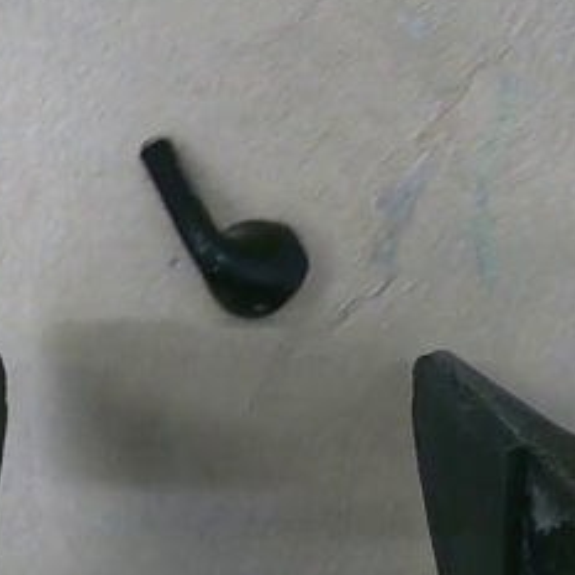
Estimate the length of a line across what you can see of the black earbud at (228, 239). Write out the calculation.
Real span ≈ 3.3 cm
Edges: (141, 152), (288, 299)
Span in pixels = sqrt((288 - 141)^2 + (299 - 152)^2) = 208 px
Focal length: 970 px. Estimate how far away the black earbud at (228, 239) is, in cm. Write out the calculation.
Depth = focal length * real span / span in pixels = 970 * 3.3 / 208 = 15.4 cm
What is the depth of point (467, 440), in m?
0.118
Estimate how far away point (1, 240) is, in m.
0.163
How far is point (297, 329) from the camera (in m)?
0.160
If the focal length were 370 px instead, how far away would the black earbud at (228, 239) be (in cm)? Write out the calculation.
Depth = focal length * real span / span in pixels = 370 * 3.3 / 208 = 5.9 cm
